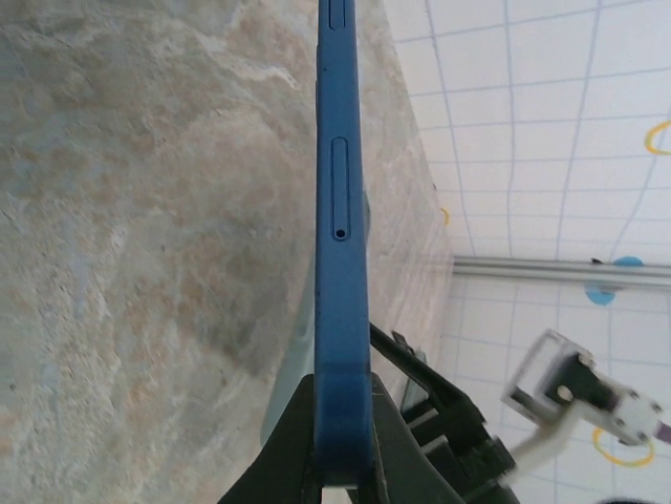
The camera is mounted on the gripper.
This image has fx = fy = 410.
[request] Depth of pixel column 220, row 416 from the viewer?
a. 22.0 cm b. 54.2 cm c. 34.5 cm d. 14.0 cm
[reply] a
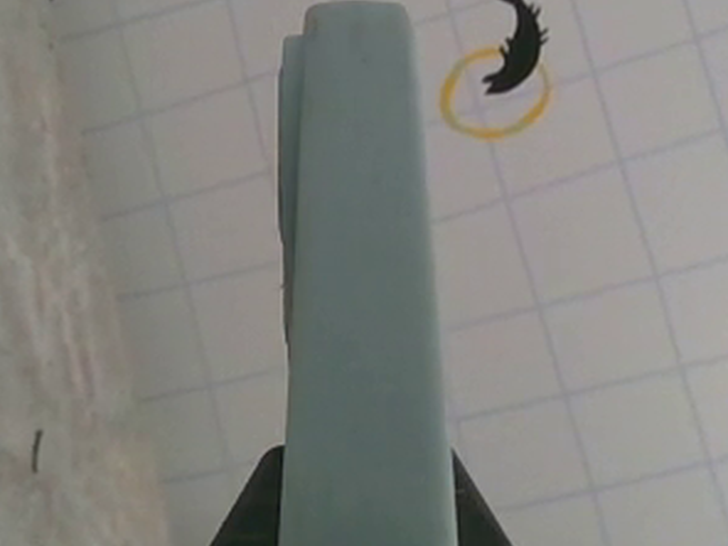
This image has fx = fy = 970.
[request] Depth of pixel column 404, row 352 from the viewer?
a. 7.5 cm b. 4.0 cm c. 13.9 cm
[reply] a
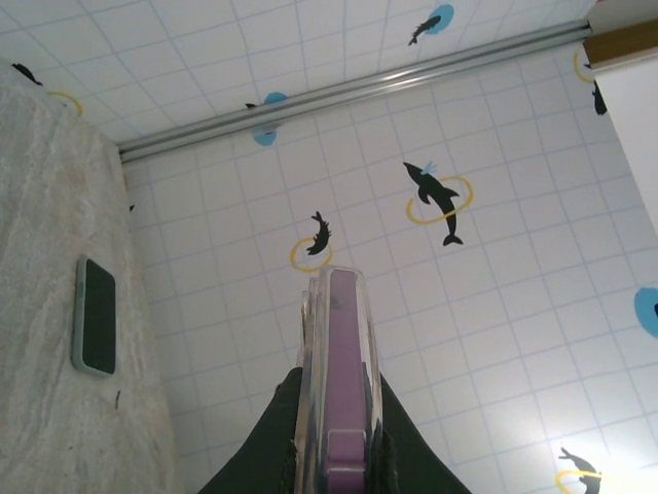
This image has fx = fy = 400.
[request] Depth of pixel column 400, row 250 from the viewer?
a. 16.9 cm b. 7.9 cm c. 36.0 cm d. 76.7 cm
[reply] d
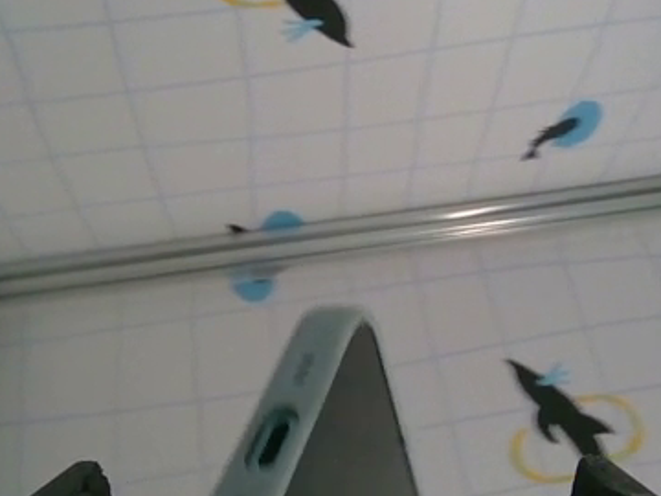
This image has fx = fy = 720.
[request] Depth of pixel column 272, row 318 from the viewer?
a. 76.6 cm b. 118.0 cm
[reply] a
